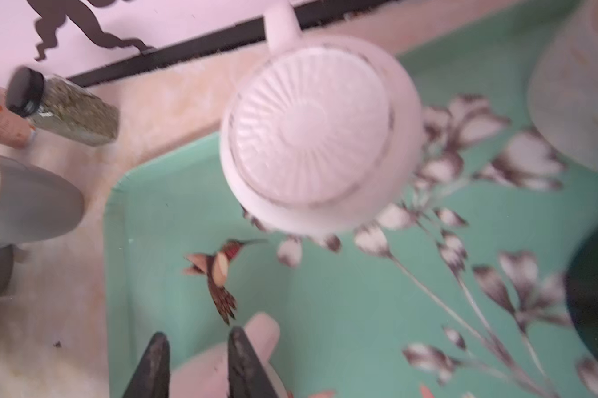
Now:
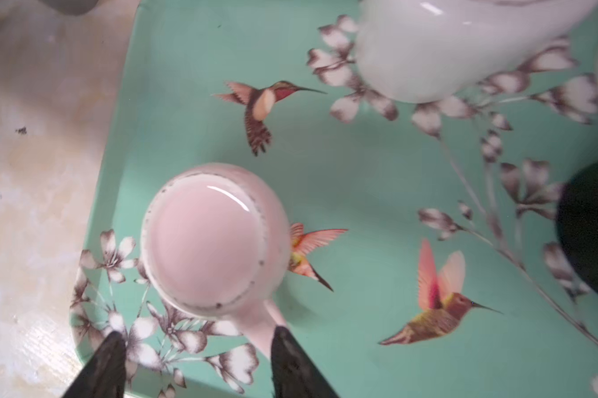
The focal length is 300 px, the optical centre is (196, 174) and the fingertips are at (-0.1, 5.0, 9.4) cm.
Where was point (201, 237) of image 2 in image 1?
out of view
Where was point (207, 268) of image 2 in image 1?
out of view
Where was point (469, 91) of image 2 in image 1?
[403, 194]
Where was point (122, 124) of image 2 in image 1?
[117, 322]
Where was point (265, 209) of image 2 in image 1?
out of view
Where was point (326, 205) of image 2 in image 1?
[306, 365]
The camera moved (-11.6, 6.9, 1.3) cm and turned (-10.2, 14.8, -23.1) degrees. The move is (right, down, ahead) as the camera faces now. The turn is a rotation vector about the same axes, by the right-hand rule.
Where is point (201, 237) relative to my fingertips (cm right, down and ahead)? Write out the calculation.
Same point in image 1: out of view, so can't triangulate
Depth by eye ≈ 12.0 cm
Right of the camera = (x − centre x) × depth / focal length = (201 − 196) × 12.0 / 300 = 0.2 cm
Down from the camera = (y − centre y) × depth / focal length = (237 − 174) × 12.0 / 300 = 2.5 cm
From the fingertips = (right, down, depth) − fingertips = (0.2, 2.5, 12.0) − (-0.1, 5.0, 9.4) = (0.3, -2.5, 2.6) cm
Would the fingertips close on that exact spot? no
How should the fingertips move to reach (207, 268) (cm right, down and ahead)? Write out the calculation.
Same point in image 1: out of view, so can't triangulate
Depth by eye ≈ 11.7 cm
Right of the camera ≈ 0.4 cm
Down from the camera ≈ 3.4 cm
From the fingertips = (right, down, depth) − fingertips = (0.4, 3.4, 11.7) − (-0.1, 5.0, 9.4) = (0.5, -1.6, 2.3) cm
Would the fingertips close on that exact spot? no
